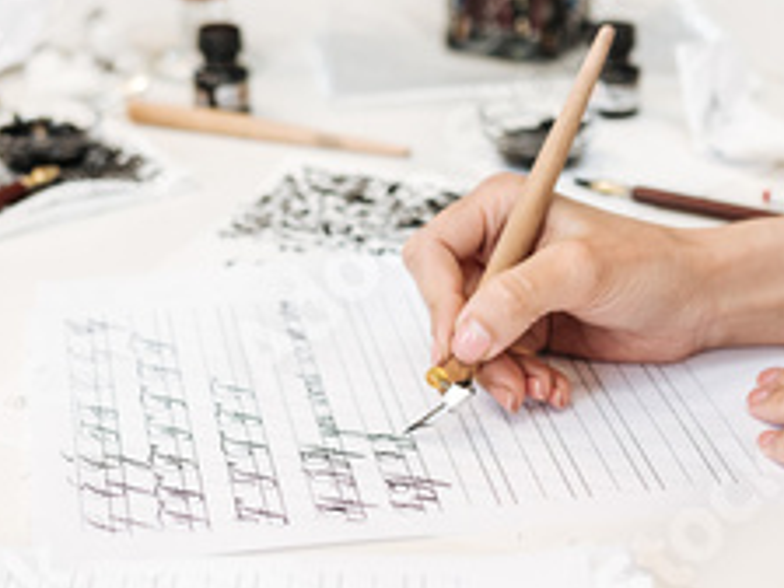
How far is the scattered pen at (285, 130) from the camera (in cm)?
111.9
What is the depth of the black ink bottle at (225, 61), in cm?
115.3
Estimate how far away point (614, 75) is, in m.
1.168
